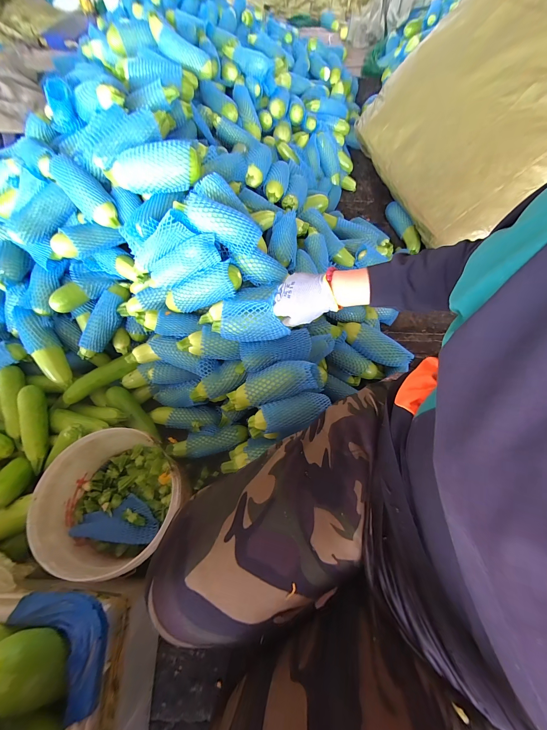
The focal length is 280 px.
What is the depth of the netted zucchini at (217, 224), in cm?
61.0
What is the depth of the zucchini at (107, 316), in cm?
76.4
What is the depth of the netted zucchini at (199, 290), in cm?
65.2
